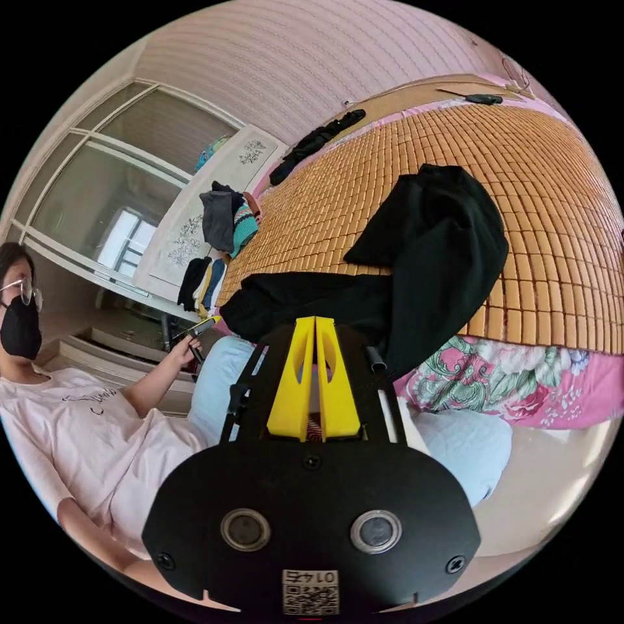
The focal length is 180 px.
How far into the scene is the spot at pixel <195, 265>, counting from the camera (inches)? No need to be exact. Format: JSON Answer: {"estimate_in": 31}
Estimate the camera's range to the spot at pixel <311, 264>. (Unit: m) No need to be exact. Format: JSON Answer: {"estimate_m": 0.39}
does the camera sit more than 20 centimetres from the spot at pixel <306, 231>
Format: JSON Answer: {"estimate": true}
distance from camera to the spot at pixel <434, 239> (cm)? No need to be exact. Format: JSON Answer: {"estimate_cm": 18}
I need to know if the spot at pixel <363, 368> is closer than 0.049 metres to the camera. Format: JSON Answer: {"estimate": false}
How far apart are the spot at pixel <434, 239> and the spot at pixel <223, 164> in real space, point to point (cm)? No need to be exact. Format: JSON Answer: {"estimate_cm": 155}
